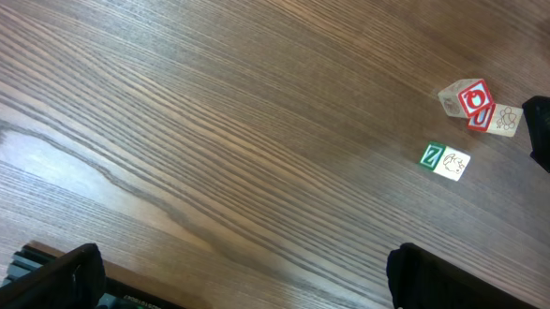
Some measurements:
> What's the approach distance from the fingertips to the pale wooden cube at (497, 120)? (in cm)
21.9
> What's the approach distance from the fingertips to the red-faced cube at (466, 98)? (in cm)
22.4
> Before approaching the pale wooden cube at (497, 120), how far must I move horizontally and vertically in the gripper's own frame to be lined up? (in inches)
right: 9.9, down: 1.3
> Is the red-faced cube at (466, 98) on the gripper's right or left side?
right
